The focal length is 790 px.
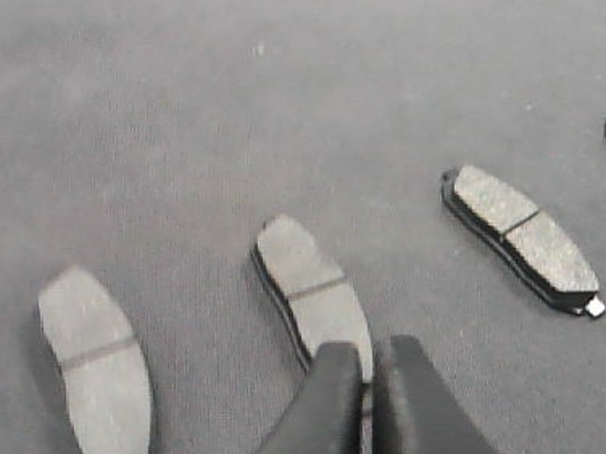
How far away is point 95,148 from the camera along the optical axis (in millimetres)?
445

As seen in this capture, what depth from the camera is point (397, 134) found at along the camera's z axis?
475 mm

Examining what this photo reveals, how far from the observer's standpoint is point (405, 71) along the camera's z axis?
51.9 centimetres

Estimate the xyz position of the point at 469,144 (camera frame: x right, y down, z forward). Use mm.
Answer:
(101, -50, 475)

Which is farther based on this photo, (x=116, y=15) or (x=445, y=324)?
(x=116, y=15)

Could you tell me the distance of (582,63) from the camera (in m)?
0.544

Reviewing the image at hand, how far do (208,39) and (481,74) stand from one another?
18.2 centimetres

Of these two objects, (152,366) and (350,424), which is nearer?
(350,424)

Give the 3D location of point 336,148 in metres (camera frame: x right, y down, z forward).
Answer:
(0.019, -0.046, 0.462)

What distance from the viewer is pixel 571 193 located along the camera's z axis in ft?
1.492

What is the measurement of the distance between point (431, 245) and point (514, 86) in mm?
163

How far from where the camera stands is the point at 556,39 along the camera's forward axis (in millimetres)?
562

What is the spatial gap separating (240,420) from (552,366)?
0.487 feet

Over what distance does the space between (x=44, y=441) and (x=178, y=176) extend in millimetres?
157

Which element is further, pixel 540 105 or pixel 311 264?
pixel 540 105

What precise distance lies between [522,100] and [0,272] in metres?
0.326

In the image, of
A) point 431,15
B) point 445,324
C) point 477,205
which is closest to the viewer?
point 445,324

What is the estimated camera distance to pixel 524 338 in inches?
15.11

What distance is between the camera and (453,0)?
0.583m

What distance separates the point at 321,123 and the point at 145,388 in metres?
0.204

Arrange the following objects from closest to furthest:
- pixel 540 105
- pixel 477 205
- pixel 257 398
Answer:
pixel 257 398 → pixel 477 205 → pixel 540 105

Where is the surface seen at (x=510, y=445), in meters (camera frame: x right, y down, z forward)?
(0.090, 0.095, 0.346)

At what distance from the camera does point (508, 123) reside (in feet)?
1.613
